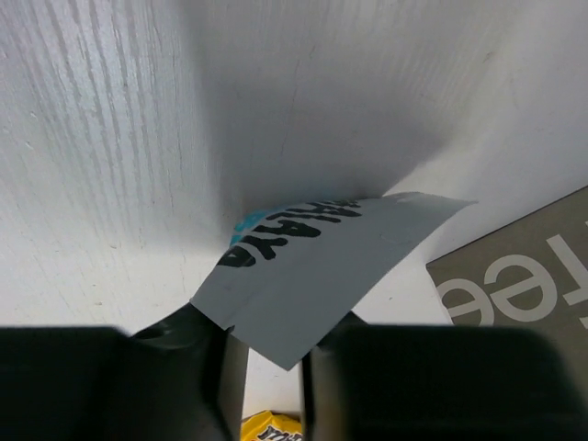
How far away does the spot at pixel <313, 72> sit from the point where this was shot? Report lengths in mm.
Estimated at 95 mm.

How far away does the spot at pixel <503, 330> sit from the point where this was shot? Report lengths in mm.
Estimated at 34 mm.

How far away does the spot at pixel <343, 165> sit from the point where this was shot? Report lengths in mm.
Estimated at 123 mm.

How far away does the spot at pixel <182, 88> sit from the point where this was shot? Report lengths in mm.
Estimated at 92 mm.

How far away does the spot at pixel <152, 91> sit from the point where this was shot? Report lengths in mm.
Estimated at 92 mm.

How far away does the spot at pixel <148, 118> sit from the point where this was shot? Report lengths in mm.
Estimated at 97 mm.

